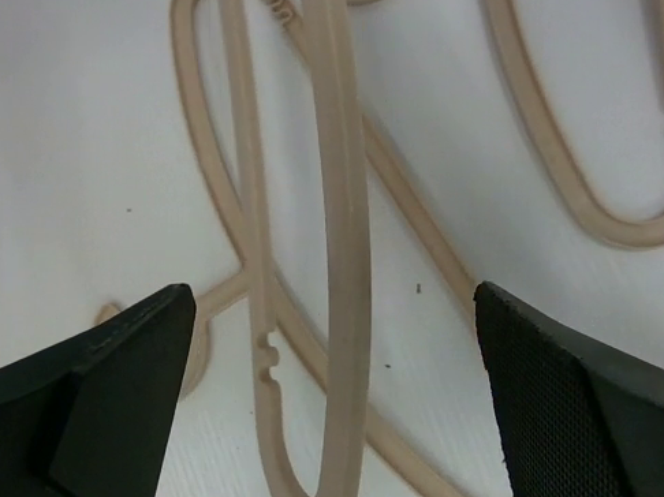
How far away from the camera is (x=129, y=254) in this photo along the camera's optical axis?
0.343m

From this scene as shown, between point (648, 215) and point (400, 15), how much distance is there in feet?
0.621

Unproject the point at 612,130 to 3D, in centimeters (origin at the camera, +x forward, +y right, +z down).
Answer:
(30.3, 16.1, -6.8)

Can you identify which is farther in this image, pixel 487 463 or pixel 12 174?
pixel 12 174

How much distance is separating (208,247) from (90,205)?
0.298 ft

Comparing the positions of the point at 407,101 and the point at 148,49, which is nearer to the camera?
the point at 407,101

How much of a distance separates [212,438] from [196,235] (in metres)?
0.123

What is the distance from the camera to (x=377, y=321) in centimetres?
31.0

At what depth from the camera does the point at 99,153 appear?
359 millimetres

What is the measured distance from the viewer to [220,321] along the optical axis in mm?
326

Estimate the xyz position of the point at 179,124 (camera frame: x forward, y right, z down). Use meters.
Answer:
(0.351, -0.102, -0.082)

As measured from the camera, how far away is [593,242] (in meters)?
0.296

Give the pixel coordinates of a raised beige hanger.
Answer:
(339,174)

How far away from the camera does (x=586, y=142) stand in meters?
0.304

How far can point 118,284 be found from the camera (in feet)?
1.121

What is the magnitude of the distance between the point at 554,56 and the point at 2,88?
1.251ft

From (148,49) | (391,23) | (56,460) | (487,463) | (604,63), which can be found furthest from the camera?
(148,49)

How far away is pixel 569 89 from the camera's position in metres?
0.311
